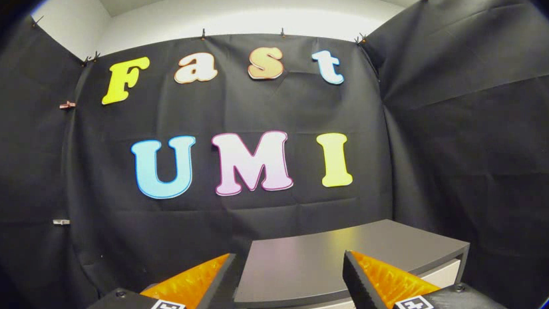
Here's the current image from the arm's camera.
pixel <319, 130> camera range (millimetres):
1095
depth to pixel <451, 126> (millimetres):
635
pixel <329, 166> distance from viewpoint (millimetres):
1050
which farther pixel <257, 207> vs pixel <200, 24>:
pixel <200, 24>
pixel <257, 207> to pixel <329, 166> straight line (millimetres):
412
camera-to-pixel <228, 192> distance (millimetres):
953
